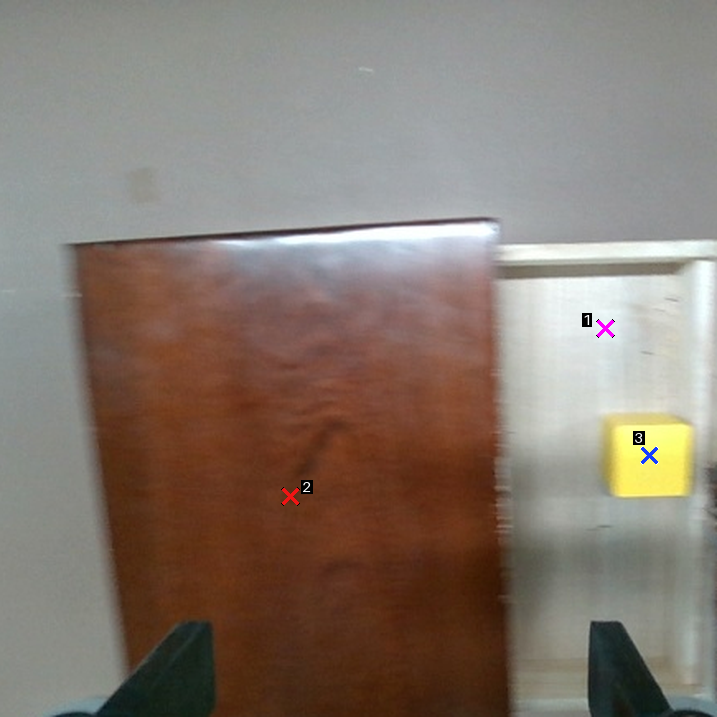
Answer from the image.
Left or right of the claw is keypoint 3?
Right
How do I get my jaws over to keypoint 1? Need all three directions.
Right 12.6 cm / up 8.9 cm / forward 30.2 cm
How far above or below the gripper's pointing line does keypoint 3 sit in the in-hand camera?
Up 0.5 cm
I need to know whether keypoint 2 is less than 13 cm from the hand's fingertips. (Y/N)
N
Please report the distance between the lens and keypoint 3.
42.2 cm
